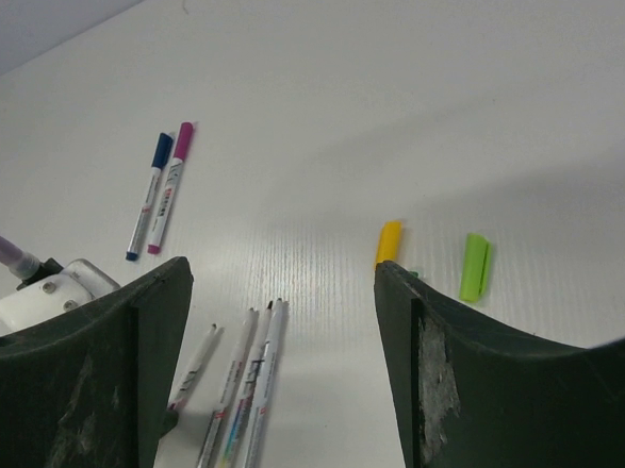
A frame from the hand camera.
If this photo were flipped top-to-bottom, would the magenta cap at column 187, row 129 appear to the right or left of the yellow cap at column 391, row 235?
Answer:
left
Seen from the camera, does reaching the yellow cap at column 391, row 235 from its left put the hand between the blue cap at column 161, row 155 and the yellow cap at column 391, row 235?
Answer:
yes
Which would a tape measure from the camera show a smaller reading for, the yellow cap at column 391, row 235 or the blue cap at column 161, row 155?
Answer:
the yellow cap
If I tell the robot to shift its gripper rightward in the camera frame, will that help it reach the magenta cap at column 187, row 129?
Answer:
no
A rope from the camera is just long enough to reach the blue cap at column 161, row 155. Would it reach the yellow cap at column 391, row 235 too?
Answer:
yes
